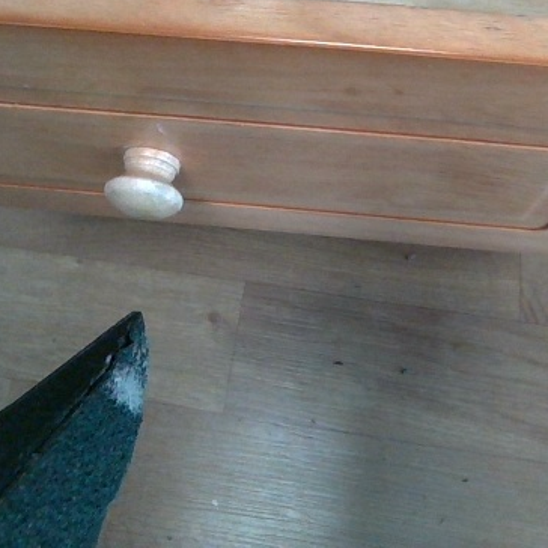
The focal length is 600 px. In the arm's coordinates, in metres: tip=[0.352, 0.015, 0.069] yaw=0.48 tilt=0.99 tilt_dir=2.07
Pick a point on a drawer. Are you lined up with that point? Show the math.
Drawer: at (432, 36)
Going straight down, the gripper lands at: (349, 458)
Gap right in the picture ≈ 0.014 m
Gap up in the picture ≈ 0.068 m
Picture right, in the arm's axes = (cos(yaw), sin(yaw)) = (cos(0.48), sin(0.48)) = (0.887, 0.462)
Picture up, in the arm's axes = (-sin(yaw), cos(yaw)) = (-0.462, 0.887)
Move = gap right × picture right + gap up × picture up = 0.014 × (0.887, 0.462) + 0.068 × (-0.462, 0.887) = (-0.019, 0.067) m
New position = tip + move = (0.352, 0.015) + (-0.019, 0.067) = (0.333, 0.082) m
Distance to move = √((-0.019)² + 0.067²) = 0.070 m
Lined up (within 0.02 m)? 0.070 ≥ 0.02, so no
